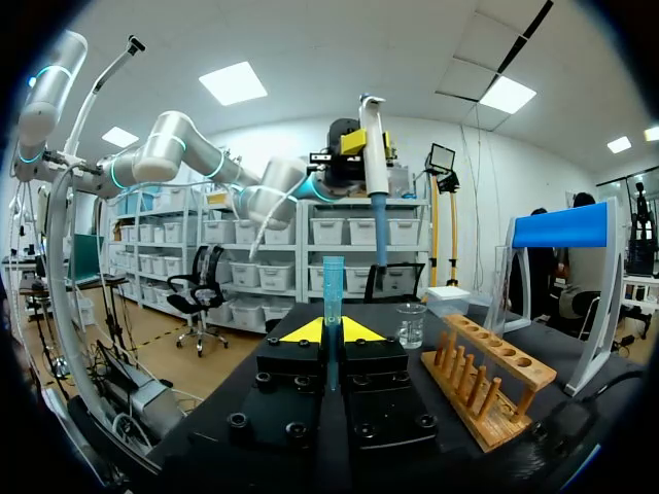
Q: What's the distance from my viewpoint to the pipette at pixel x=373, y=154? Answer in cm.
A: Roughly 22.7 cm.
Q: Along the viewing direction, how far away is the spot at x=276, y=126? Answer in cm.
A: Roughly 253.3 cm from the viewpoint.
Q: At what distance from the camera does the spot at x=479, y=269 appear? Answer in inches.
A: I'd say 87.4 in.
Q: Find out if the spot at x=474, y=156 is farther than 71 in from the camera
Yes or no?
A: Yes.
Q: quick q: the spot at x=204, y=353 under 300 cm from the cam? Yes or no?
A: Yes.
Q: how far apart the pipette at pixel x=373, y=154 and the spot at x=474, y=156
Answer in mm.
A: Just about 2920 mm.
